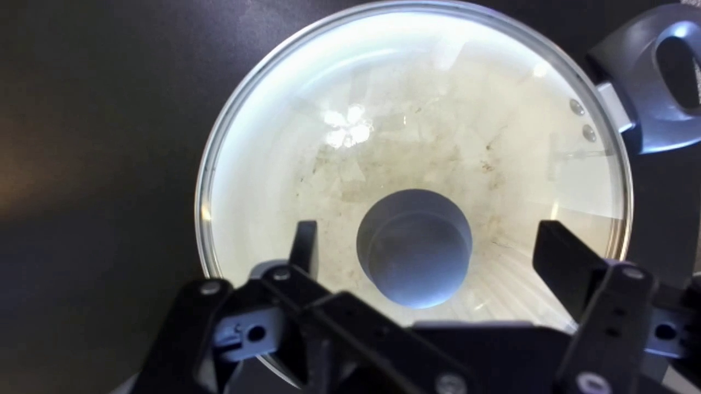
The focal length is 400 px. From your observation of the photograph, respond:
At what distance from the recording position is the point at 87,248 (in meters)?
0.35

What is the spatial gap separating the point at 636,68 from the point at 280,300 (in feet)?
0.79

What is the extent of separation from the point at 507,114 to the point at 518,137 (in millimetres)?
19

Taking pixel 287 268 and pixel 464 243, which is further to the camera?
pixel 464 243

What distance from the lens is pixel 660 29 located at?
0.22m

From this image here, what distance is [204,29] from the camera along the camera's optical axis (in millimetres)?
306

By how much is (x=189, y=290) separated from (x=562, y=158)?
0.26m

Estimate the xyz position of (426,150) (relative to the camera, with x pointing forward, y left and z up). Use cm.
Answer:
(30.8, -5.6, 3.7)

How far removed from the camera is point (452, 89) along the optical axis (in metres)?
0.29

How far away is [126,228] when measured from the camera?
0.35 meters

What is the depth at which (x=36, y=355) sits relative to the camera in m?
0.38

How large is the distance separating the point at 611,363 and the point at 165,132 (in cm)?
33.3

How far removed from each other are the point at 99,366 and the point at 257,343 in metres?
0.36

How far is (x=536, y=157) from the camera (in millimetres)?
286

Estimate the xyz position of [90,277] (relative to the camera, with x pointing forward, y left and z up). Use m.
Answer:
(0.362, 0.236, -0.071)

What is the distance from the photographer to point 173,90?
318 mm

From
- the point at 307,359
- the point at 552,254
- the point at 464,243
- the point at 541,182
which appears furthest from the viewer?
the point at 541,182

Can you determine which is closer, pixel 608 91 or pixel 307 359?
pixel 307 359

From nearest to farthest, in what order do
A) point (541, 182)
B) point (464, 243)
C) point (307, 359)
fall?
point (307, 359) → point (464, 243) → point (541, 182)

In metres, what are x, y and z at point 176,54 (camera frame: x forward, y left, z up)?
(0.312, 0.137, 0.112)

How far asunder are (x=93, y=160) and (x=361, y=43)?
0.798 ft

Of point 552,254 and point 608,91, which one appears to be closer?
point 552,254

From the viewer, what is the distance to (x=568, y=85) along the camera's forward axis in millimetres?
249
